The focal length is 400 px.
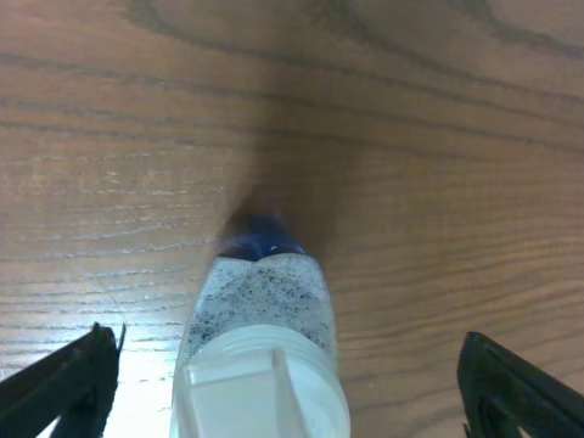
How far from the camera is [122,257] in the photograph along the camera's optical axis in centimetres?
19.9

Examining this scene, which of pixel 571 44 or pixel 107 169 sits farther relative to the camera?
pixel 571 44

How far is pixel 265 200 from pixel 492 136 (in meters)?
0.131

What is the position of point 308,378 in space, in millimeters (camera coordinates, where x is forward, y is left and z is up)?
(90, -4, -37)

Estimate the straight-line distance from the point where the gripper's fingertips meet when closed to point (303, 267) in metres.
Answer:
0.028

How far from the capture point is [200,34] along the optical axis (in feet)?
0.638

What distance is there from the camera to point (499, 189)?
223mm

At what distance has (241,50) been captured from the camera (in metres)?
0.198

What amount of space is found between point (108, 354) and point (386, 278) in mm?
159

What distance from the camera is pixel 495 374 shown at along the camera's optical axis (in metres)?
0.080

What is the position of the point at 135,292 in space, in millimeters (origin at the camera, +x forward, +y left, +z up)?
(202, 80, -38)

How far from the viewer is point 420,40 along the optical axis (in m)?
0.210

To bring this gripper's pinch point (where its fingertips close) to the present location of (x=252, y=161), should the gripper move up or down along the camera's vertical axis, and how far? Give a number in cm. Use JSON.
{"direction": "up", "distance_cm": 6.4}

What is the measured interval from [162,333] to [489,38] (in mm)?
237

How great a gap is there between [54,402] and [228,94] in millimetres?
161

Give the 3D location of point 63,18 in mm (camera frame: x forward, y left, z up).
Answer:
(185, 109, 96)

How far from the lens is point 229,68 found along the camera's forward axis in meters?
0.198

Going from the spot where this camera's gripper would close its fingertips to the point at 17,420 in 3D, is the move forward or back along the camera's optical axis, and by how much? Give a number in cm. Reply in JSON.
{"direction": "back", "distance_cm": 3.3}

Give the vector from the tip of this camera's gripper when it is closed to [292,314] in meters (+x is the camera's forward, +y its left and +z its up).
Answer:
(0.010, -0.002, 0.009)

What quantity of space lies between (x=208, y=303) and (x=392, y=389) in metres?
0.161

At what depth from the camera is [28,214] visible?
191 millimetres

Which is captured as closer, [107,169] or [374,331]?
[107,169]

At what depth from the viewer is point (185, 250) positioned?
20.3 centimetres

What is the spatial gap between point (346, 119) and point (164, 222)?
0.354ft
